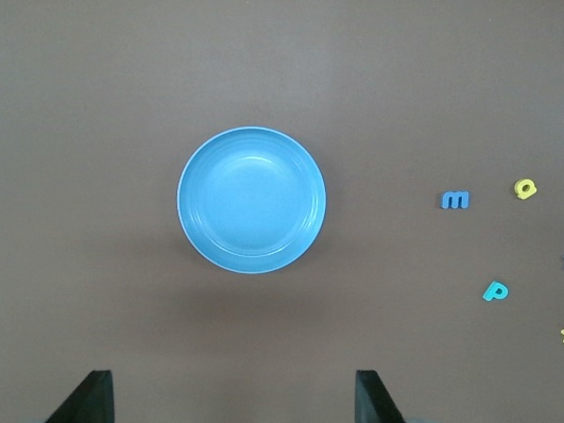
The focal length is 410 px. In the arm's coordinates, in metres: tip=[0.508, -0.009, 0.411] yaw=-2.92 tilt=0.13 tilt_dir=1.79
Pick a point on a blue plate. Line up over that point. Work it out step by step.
Blue plate: at (252, 197)
Spot straight below the gripper: (253, 204)
Offset right in the picture ≈ -0.002 m
Offset up in the picture ≈ 0.010 m
Picture right, in the arm's axes = (cos(yaw), sin(yaw)) = (cos(-2.92), sin(-2.92)) = (-0.976, -0.220)
Picture up, in the arm's axes = (-sin(yaw), cos(yaw)) = (0.220, -0.976)
Move = offset right × picture right + offset up × picture up = -0.002 × (-0.976, -0.220) + 0.010 × (0.220, -0.976) = (0.004, -0.009) m
Goal = tip + move = (0.508, -0.009) + (0.004, -0.009) = (0.512, -0.018) m
Distance to move = √(0.004² + (-0.009)²) = 0.010 m
Lined up already (within 0.02 m)? 0.010 < 0.02, so yes
